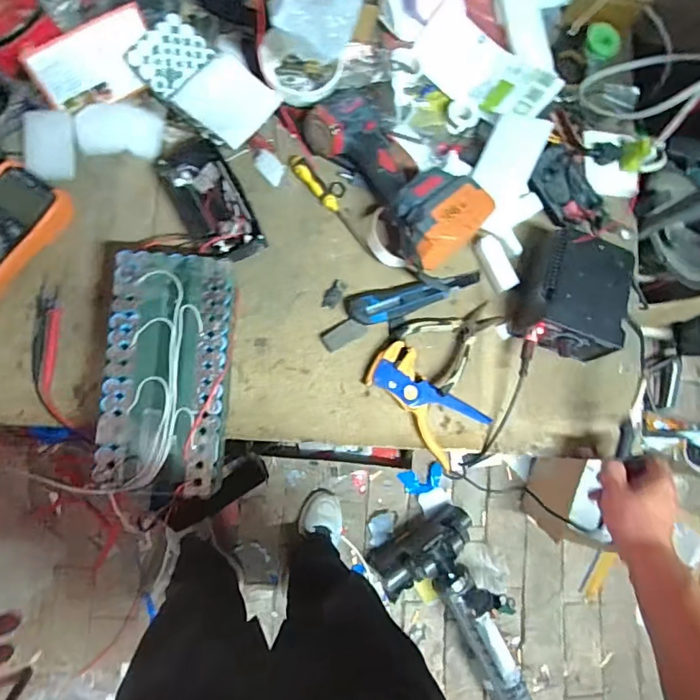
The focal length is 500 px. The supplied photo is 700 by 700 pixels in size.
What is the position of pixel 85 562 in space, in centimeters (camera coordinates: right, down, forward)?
(-65.2, 52.3, 123.9)

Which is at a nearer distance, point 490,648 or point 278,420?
point 278,420

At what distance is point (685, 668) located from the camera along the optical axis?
0.420m

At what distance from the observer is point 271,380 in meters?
0.643

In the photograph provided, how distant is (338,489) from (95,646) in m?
0.700

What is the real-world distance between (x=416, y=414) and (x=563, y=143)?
18.05 inches

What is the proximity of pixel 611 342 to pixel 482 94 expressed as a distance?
39.6cm

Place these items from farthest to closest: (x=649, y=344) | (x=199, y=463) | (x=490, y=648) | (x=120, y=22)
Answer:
(x=649, y=344)
(x=490, y=648)
(x=120, y=22)
(x=199, y=463)

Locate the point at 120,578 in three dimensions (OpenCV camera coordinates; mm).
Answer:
(-570, 567, 1250)

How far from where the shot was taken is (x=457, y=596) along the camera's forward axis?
3.839 ft

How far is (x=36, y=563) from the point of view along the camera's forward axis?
1.234 metres

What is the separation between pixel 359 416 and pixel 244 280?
233 mm

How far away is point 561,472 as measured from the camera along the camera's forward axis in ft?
4.433

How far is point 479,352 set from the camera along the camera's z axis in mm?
690

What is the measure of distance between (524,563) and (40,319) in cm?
131.1

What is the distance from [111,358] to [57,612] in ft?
3.373

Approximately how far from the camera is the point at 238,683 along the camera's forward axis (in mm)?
460

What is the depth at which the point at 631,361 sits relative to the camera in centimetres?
73.1

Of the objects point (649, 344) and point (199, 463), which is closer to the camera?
point (199, 463)

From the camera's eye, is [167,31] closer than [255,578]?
Yes

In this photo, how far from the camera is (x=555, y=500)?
136.5 cm

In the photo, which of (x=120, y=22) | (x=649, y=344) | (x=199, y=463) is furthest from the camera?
(x=649, y=344)

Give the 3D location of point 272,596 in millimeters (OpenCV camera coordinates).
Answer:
(-198, 631, 1287)
